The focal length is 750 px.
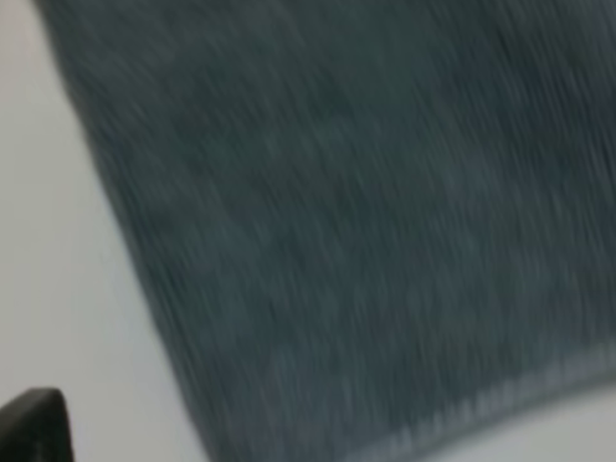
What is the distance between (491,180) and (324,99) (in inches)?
1.83

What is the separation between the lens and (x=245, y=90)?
0.185m

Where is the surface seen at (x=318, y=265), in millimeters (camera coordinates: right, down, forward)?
(3, 8, 185)

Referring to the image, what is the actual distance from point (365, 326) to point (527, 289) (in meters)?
0.042

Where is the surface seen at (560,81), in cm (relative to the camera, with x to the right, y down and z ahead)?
(6.3, -3.7, 18.9)

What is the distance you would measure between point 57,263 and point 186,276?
3.0 cm

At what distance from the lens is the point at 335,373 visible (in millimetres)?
183

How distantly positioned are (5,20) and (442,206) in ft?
0.370

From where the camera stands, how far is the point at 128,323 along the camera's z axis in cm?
18.1

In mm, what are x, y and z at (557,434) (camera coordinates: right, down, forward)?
(67, 55, 203)

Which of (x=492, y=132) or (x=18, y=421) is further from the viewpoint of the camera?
(x=492, y=132)

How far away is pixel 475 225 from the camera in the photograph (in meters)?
0.190

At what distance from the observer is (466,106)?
190mm

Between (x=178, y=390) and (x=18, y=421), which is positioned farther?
(x=178, y=390)

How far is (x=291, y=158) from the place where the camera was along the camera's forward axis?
0.186m

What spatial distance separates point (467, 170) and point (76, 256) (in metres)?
0.097

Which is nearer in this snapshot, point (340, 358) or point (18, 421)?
point (18, 421)

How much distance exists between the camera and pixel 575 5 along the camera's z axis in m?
0.191

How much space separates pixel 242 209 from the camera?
183mm

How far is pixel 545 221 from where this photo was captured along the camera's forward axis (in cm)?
19.0

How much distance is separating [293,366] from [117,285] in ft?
0.151
